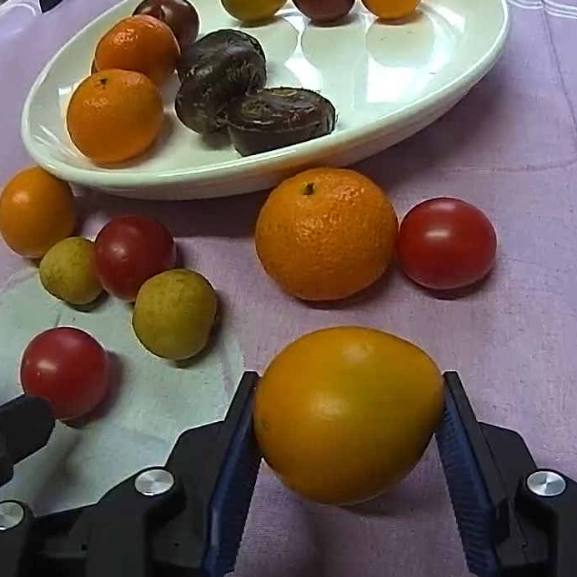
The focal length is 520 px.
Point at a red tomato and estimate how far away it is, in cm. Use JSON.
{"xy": [444, 243], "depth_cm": 14.8}
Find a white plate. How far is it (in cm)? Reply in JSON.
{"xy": [388, 77], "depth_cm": 23.3}
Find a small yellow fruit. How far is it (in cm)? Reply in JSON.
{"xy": [68, 277], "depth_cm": 16.6}
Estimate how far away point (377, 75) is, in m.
0.236
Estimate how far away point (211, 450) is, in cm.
9.1
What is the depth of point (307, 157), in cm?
16.0
